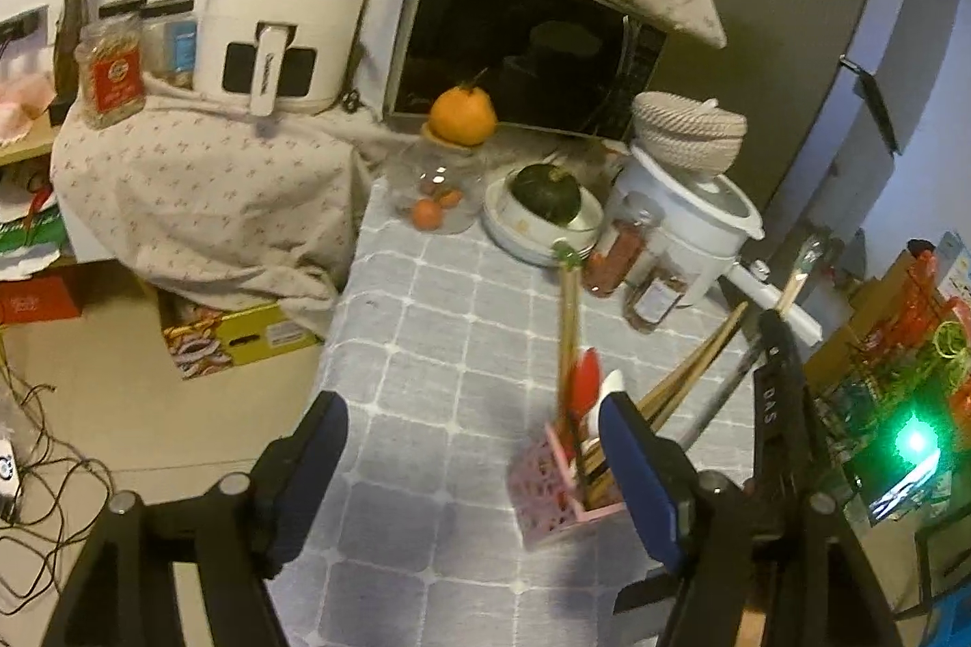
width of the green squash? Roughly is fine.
0.10 m.
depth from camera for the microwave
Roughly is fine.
0.55 m.
